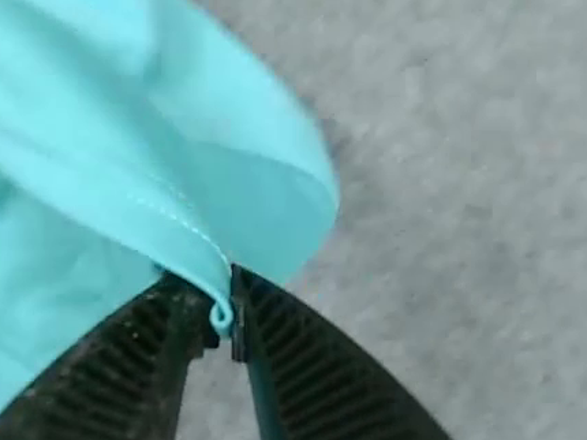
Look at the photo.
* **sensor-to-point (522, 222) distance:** 34.9 centimetres
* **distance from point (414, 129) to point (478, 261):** 8.2 centimetres
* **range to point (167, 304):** 11.6 centimetres
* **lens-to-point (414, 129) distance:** 32.2 centimetres
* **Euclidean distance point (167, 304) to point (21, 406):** 3.3 centimetres
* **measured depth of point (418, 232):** 32.9 centimetres
